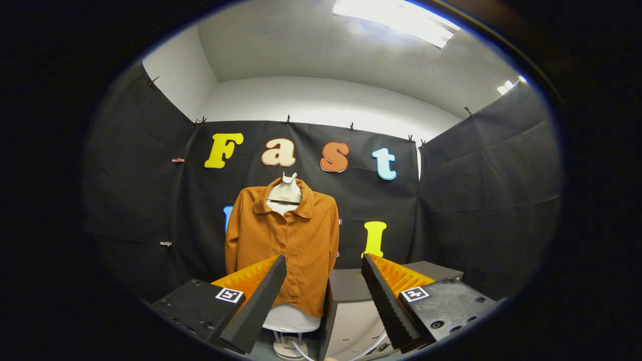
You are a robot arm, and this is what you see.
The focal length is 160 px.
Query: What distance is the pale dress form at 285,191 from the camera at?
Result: 0.641 meters.
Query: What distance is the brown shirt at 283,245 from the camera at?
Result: 0.545 meters.
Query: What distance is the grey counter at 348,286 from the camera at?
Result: 0.474 meters.
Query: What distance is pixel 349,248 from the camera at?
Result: 1.001 meters.
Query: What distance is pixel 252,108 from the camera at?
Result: 1.450 meters.
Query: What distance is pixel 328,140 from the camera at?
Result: 1.131 meters.
